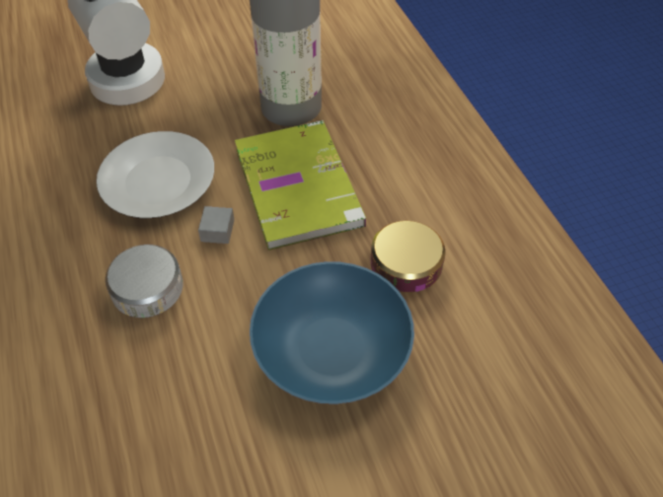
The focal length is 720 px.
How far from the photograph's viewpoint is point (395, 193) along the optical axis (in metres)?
0.927

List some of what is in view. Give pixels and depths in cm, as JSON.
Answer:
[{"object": "plate", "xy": [155, 174], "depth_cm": 94.5}, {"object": "can", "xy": [407, 255], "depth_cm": 82.2}, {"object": "book", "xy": [298, 185], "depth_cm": 91.3}]

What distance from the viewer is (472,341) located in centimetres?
79.5

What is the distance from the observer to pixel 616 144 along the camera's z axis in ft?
6.443

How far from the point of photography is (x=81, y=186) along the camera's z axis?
3.074ft

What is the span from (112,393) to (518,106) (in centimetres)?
161.0

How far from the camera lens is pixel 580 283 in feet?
2.760

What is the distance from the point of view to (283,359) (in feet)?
2.528

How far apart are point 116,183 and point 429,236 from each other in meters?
0.410

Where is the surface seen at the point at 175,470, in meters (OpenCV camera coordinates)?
(-0.155, 0.221, 0.705)

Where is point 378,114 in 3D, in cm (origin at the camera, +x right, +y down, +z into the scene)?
(6.6, -18.9, 101.7)

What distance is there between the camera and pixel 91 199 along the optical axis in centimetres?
92.3

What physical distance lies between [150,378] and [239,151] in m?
0.334

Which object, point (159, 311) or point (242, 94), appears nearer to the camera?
point (159, 311)

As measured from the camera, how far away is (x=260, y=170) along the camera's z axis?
36.61 inches

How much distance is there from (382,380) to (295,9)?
448 mm

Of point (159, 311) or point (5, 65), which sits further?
point (5, 65)
